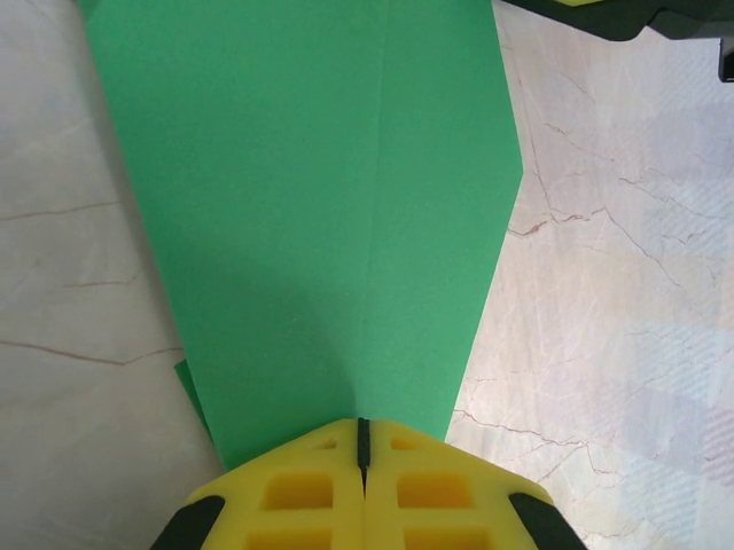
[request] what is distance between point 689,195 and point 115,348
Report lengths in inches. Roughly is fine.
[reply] The distance is about 10 in.
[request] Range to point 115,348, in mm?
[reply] About 66 mm.
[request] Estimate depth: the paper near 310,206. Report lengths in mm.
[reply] 82 mm, roughly.
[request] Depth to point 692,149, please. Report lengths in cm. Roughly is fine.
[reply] 21 cm from the camera.
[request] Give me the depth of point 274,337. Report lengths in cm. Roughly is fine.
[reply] I'd estimate 8 cm.
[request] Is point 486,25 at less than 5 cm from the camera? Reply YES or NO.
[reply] NO
